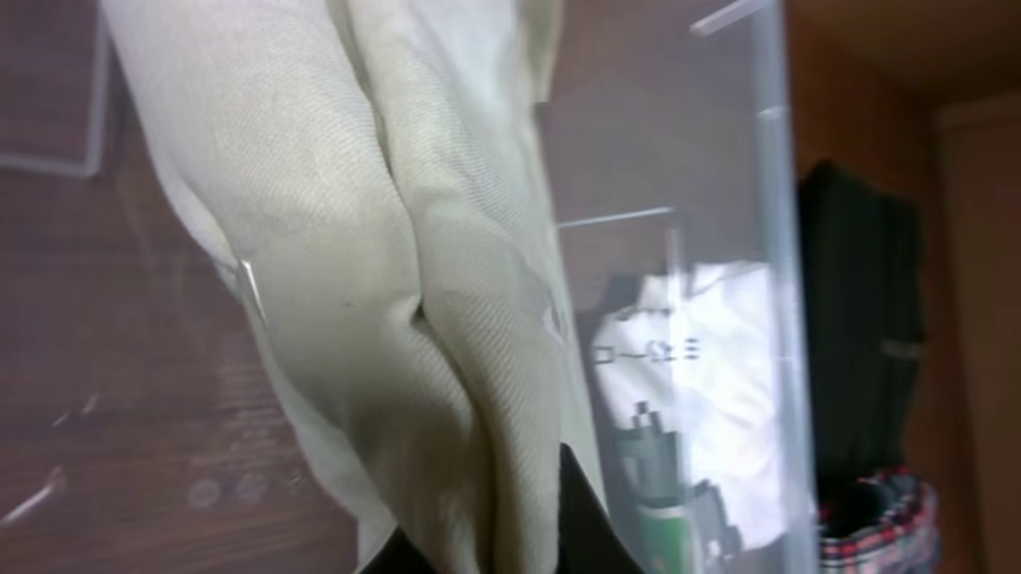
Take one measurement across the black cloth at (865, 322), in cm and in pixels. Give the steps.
Real size: about 23.1 cm
Edges: (856, 178), (875, 470)
Size in pixels = sqrt((875 - 856)^2 + (470 - 178)^2) = 293 px
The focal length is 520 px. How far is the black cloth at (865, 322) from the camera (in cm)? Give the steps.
Depth = focal length * real size / size in pixels = 520 * 23.1 / 293 = 41.0 cm
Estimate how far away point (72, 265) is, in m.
0.166
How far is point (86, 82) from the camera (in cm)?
17.3
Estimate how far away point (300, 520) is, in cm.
19.7
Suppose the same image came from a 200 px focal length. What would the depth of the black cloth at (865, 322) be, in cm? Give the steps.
Depth = focal length * real size / size in pixels = 200 * 23.1 / 293 = 15.8 cm
